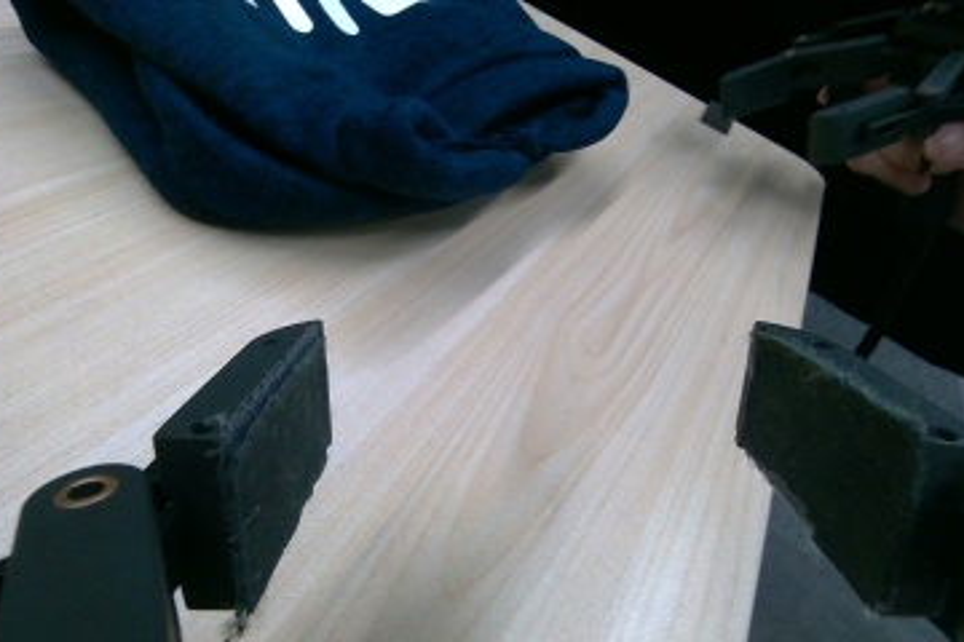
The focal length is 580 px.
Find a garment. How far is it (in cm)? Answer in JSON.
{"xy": [301, 113], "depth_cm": 16.7}
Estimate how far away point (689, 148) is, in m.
0.347
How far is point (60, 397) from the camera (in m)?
0.130
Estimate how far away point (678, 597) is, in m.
0.147
